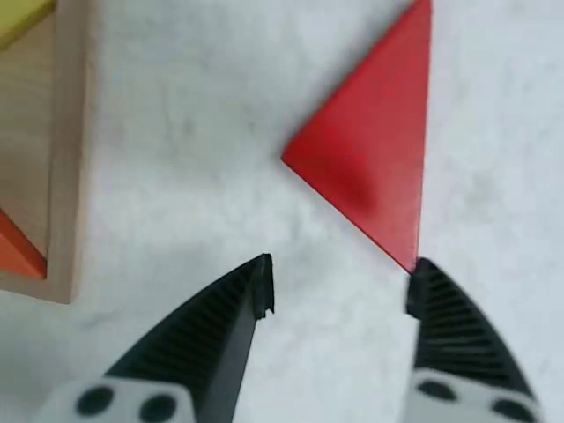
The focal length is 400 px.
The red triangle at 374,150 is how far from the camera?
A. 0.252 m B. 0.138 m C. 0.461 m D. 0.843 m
B
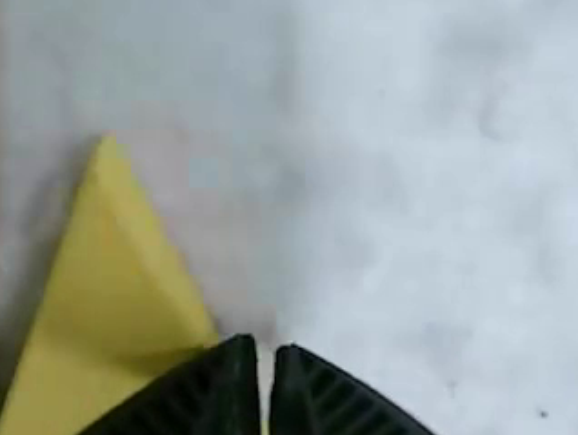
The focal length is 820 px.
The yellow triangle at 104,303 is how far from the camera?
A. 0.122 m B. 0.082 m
A
